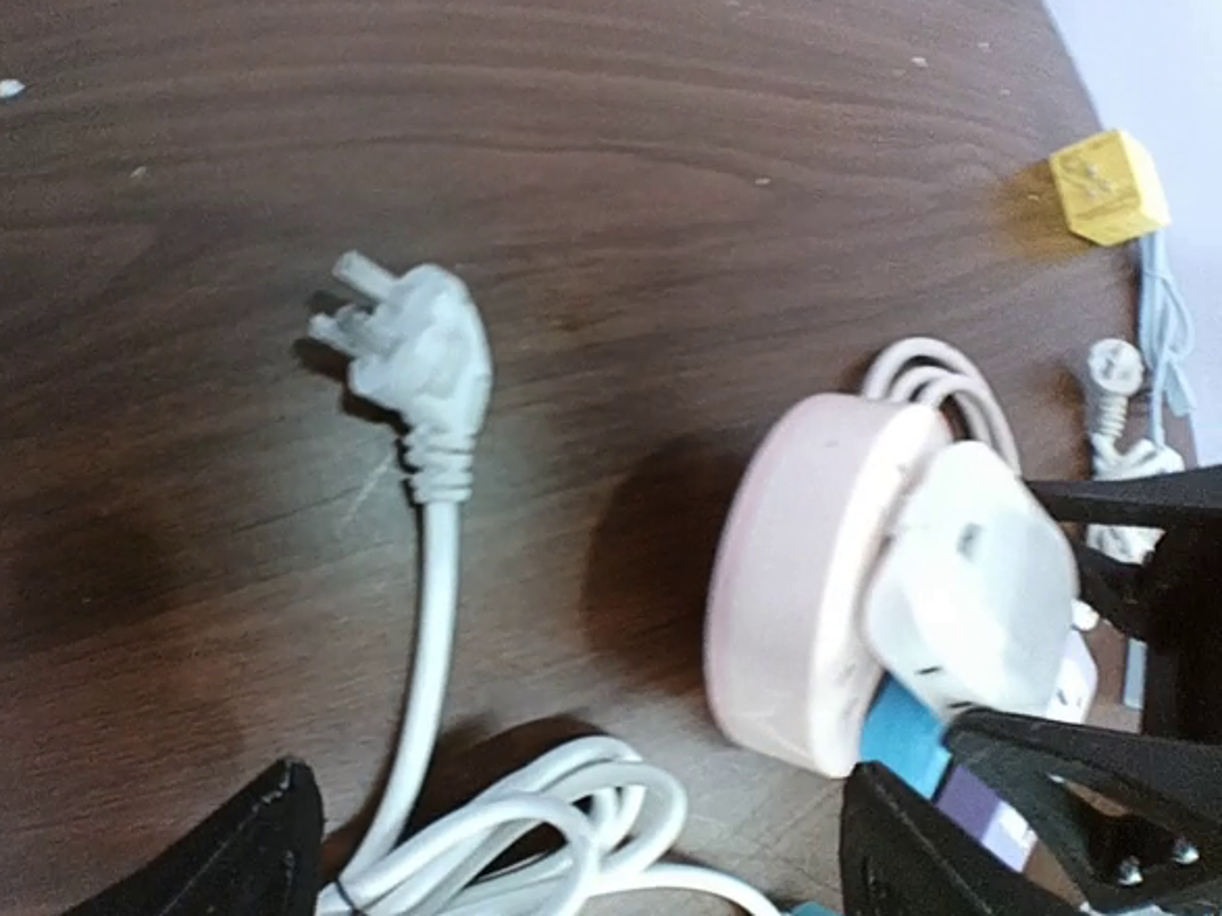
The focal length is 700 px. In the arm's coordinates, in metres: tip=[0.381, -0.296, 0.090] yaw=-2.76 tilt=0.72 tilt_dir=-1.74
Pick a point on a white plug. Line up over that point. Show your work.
White plug: at (419, 350)
Going straight down, the gripper lands at: (446, 704)
Error right in the image ~ -0.015 m
Error up in the image ~ 0.081 m
Image right, in the arm's axes = (cos(yaw), sin(yaw)) = (cos(-2.76), sin(-2.76)) = (-0.928, -0.372)
Image up, in the arm's axes = (-sin(yaw), cos(yaw)) = (0.372, -0.928)
Move = error right * image right + error up * image up = -0.015 * (-0.928, -0.372) + 0.081 * (0.372, -0.928) = (0.044, -0.070) m
Goal = tip + move = (0.381, -0.296) + (0.044, -0.070) = (0.425, -0.366) m
Length of the move = sqrt(0.044**2 + (-0.070)**2) = 0.083 m
Lined up before the move (within 0.02 m)? 0.083 >= 0.02, so no
